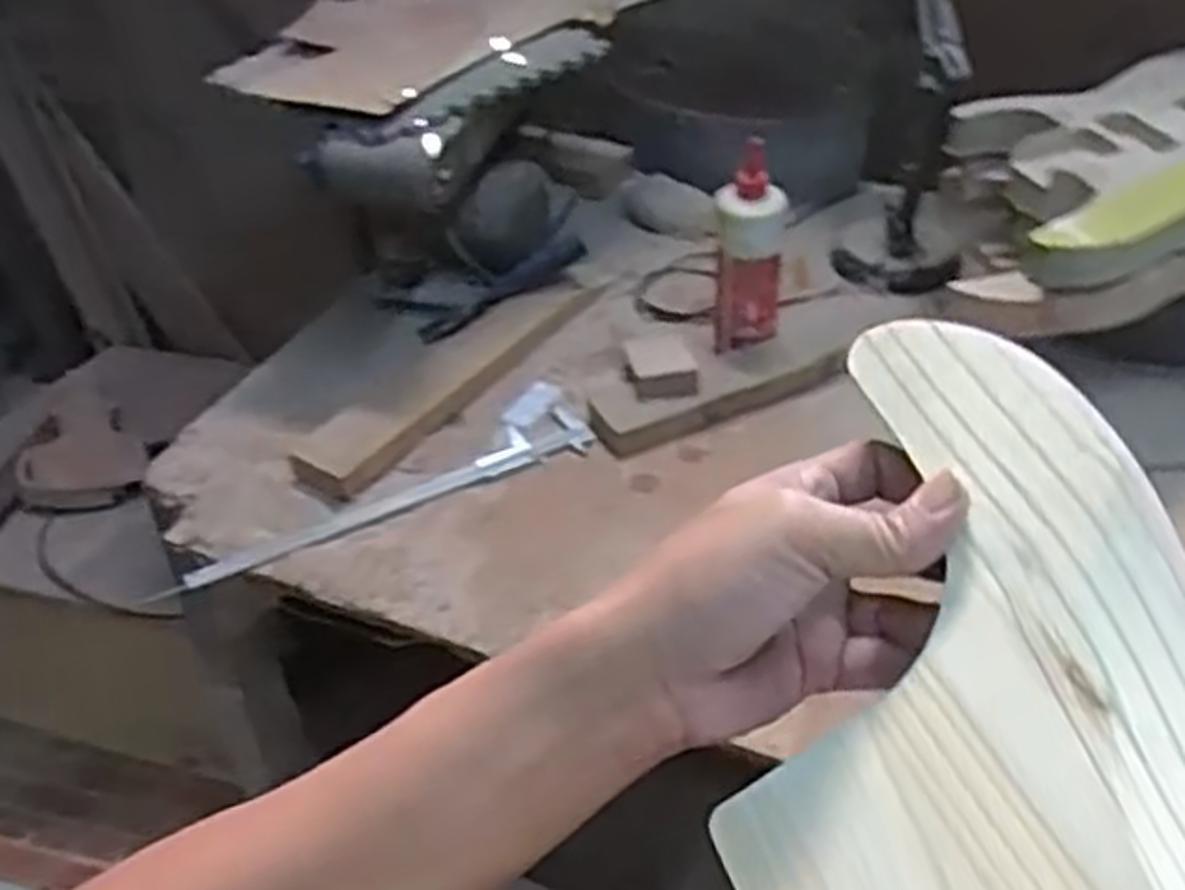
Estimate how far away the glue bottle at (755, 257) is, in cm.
117.9
